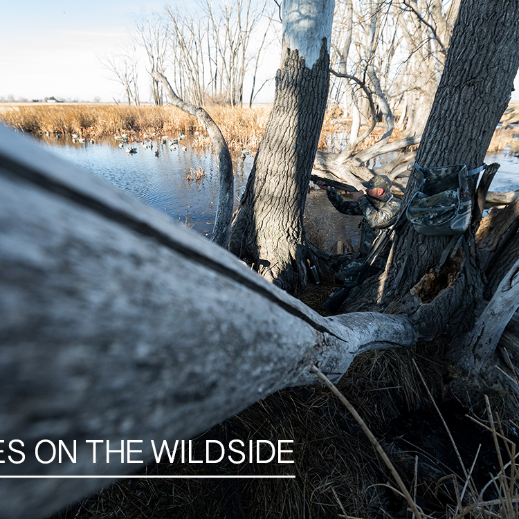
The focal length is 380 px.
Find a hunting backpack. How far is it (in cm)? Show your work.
Location: (442, 201)
Opposite edges: (425, 233), (460, 164)
Size in the image = sqrt((460 - 425)**2 + (233 - 164)**2) = 77 px
True size ~ 47.0 cm
Distance from the camera = focal length * true size / size in the image = 380 * 47.0 / 77 = 231.9 cm
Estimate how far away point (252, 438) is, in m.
2.12
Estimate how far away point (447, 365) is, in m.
2.54
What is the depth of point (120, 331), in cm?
86.0
